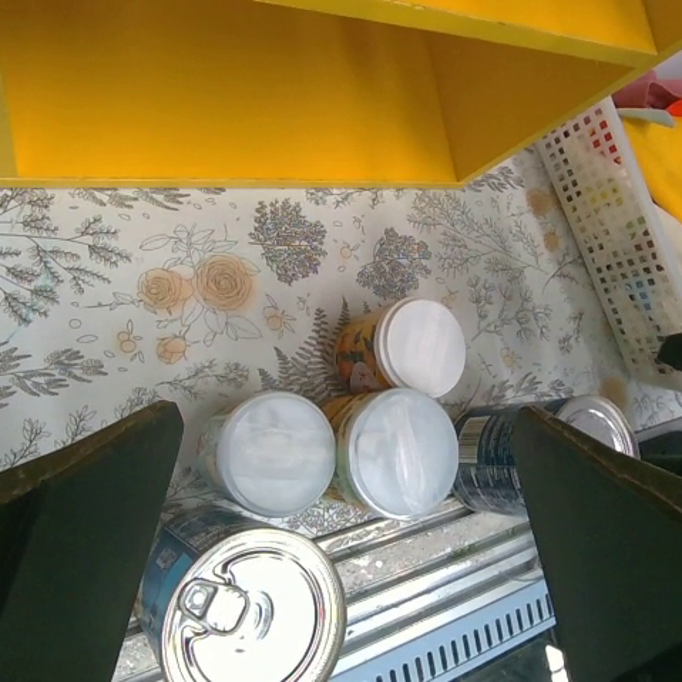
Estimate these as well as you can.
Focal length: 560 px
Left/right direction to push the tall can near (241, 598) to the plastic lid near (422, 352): right.
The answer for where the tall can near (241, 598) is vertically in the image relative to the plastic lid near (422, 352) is down.
